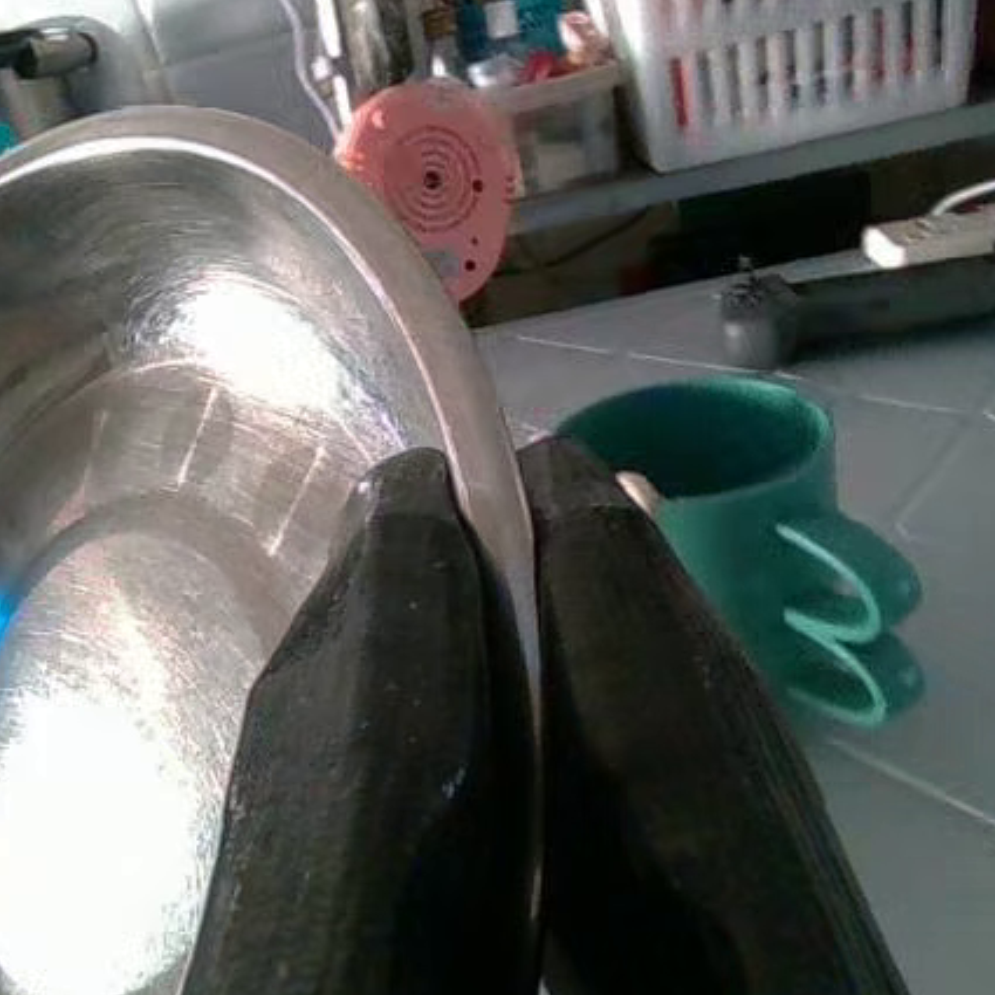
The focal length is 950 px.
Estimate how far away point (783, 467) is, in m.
0.281
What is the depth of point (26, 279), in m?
0.156
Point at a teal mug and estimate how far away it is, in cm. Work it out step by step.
Location: (705, 434)
Edges: (661, 386), (922, 692)
Span in pixels = √((922 - 661)² + (692 - 386)²) = 402 px
Actual span ≈ 11.8 cm
Depth = focal length × actual span / span in pixels = 950 × 11.8 / 402 = 27.9 cm
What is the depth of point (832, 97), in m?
0.636
